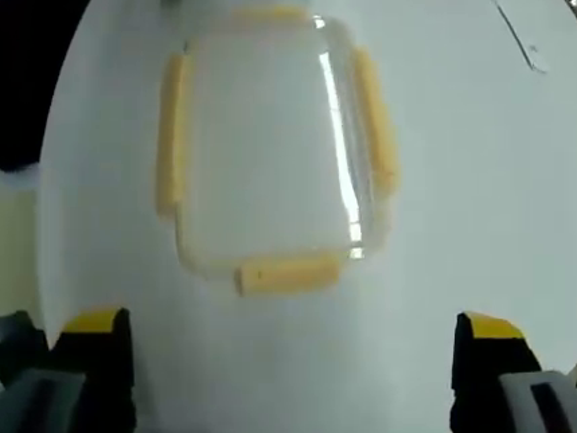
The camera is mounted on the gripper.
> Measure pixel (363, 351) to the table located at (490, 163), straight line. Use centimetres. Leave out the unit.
20.1
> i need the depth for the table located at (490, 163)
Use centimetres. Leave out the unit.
21.5
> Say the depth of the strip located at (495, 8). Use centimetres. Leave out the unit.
25.8
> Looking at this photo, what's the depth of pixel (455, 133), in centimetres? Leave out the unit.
21.3
